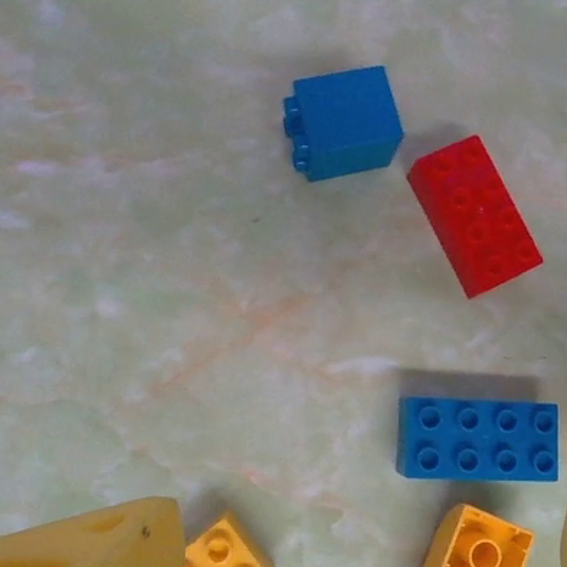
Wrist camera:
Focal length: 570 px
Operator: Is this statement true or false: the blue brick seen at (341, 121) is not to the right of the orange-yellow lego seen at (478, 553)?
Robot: true
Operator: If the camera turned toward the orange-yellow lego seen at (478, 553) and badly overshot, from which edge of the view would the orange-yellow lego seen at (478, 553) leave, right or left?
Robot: left
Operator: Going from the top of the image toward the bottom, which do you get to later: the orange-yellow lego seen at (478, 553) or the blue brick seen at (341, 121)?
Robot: the orange-yellow lego
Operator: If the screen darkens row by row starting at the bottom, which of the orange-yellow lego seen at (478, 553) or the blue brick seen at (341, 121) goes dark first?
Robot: the orange-yellow lego
